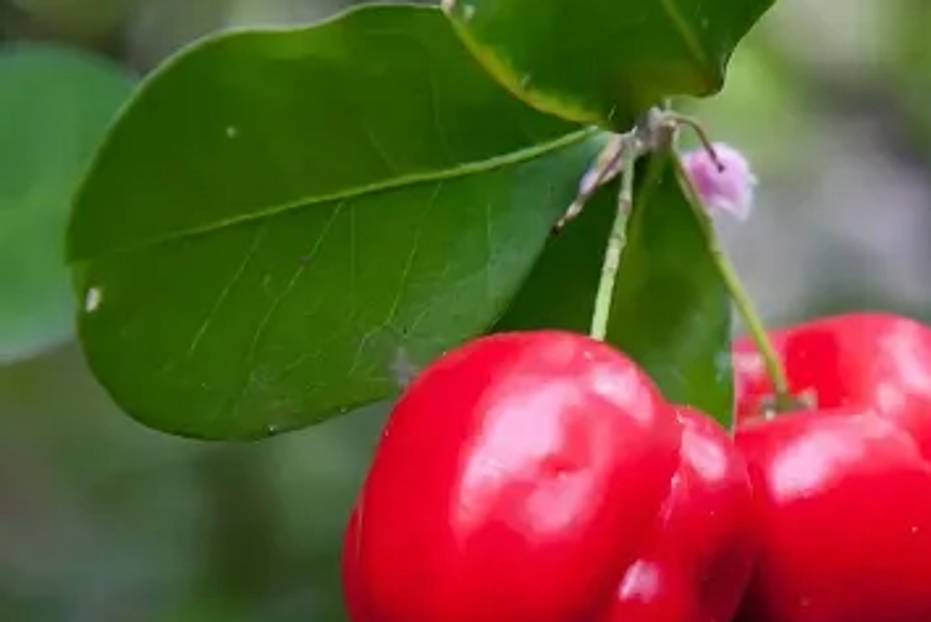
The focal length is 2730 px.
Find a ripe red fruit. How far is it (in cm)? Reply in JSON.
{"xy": [549, 536], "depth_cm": 14.6}
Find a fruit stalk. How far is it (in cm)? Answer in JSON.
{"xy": [738, 295], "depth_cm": 16.6}
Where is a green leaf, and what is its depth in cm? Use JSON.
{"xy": [310, 221], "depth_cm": 15.5}
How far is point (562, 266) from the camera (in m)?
0.17
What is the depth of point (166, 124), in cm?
15.0
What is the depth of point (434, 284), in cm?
15.8
